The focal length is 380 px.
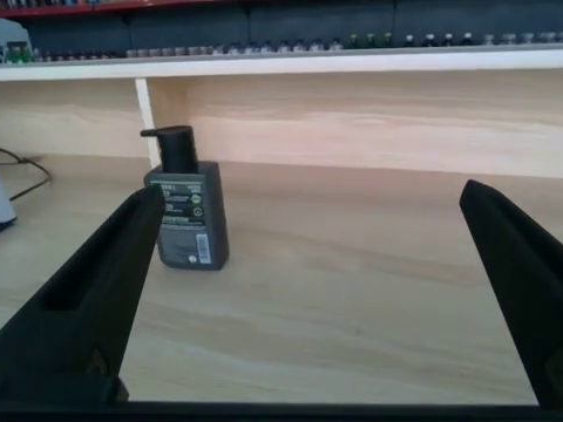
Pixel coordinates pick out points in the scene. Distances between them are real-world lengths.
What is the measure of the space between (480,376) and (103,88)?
2.244 feet

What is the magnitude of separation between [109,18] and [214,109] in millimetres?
2209

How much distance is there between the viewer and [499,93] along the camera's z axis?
48.7 cm

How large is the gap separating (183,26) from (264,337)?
2.326 metres

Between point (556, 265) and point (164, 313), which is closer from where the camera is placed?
point (556, 265)

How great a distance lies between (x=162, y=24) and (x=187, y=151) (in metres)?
2.281

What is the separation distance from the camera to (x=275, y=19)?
203.5 centimetres

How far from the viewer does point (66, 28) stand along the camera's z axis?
246.8 cm

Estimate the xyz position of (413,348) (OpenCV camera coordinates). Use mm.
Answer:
(91, 95, 264)

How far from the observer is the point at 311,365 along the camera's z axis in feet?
0.849

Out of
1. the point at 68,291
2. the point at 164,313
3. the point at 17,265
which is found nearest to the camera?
the point at 68,291

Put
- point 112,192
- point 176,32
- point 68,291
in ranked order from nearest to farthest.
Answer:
1. point 68,291
2. point 112,192
3. point 176,32

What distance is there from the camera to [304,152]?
2.035 feet

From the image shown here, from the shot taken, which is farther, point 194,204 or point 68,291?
point 194,204

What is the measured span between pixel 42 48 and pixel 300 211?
289.0cm

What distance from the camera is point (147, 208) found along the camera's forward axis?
0.109 metres

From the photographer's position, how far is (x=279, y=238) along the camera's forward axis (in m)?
0.417

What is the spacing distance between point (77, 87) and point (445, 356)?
0.712 m

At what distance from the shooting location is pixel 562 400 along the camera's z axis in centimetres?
7.5

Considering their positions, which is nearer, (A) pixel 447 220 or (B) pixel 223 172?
(A) pixel 447 220

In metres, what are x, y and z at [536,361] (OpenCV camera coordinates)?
(0.056, 0.033, 0.084)

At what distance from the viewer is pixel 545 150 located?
50.1cm

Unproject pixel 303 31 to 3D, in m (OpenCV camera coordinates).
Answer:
(0.113, -0.944, 2.019)
